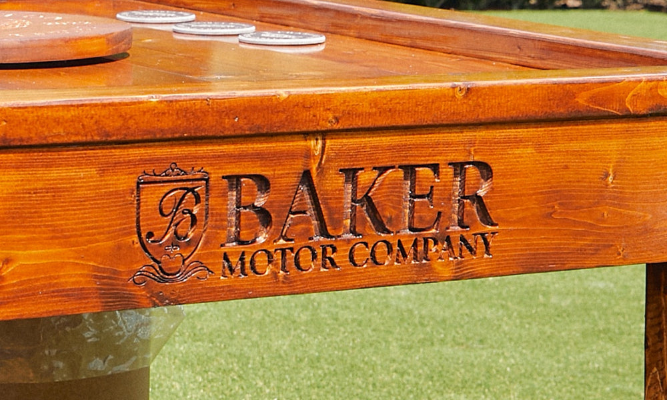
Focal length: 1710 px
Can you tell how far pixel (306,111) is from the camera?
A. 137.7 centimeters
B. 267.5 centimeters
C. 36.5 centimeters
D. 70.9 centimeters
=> A.
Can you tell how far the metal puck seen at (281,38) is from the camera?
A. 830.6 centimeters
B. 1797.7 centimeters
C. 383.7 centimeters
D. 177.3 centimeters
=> D.
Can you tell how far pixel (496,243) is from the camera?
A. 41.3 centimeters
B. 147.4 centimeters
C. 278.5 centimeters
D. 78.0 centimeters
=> B.
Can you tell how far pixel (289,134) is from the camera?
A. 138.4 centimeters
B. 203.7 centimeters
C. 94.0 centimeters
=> A.
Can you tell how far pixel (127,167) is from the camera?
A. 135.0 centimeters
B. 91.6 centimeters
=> A.
